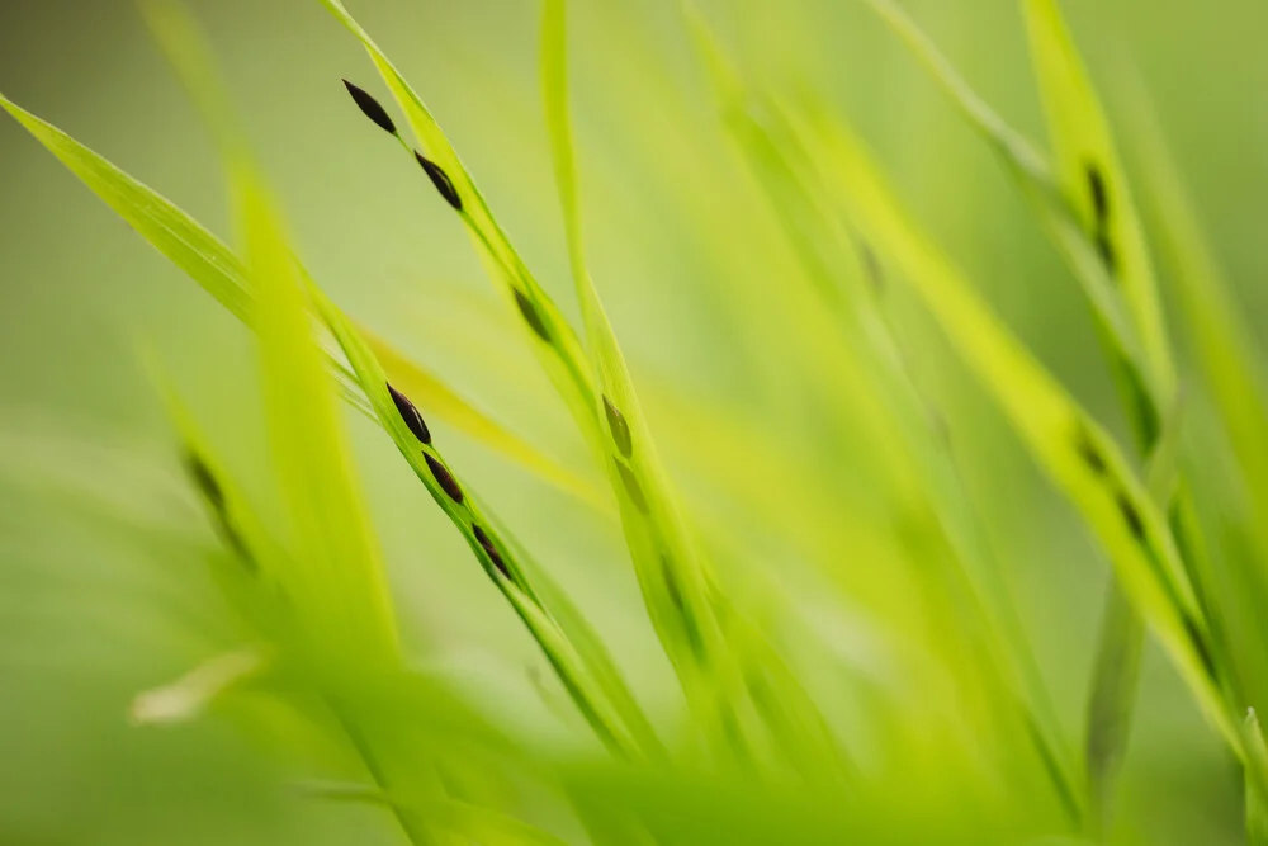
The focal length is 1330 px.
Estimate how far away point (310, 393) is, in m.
0.08
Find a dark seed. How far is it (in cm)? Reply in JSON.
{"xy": [682, 609], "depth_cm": 9.6}
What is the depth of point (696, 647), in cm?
9.6
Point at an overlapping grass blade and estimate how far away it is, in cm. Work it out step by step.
Position in the image: (1039, 424)
Opposite edges: (821, 114), (1236, 748)
Size in the image = √((1236 - 821)² + (748 - 114)²) = 758 px
Actual size ≈ 5.7 cm
Depth = focal length × actual size / size in the image = 1330 × 5.7 / 758 = 10.0 cm
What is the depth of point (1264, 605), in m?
0.12
